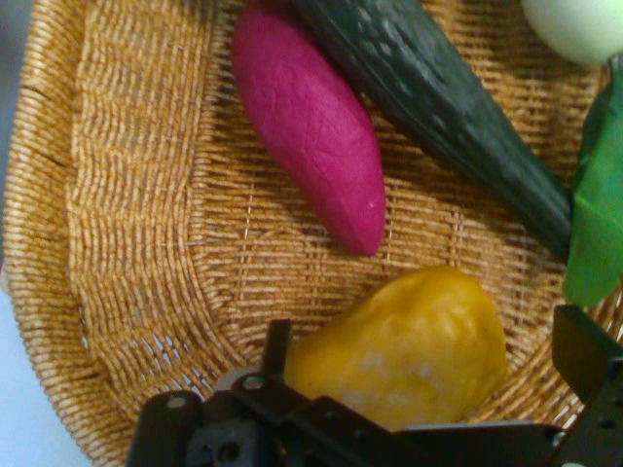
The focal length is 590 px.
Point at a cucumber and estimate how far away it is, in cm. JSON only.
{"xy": [458, 102], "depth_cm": 20.8}
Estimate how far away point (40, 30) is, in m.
0.197
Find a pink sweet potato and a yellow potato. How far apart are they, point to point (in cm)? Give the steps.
Pink sweet potato: pixel (311, 122), depth ≈ 20.8 cm
Yellow potato: pixel (405, 346), depth ≈ 20.1 cm
Difference across the image ≈ 8.5 cm
Depth difference = 20.8 − 20.1 = 0.7 cm
Distance = √(difference across the image² + depth difference²) = √(8.5² + 0.7²) = 8.5 cm
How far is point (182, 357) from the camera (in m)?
0.236
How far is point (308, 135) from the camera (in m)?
0.209
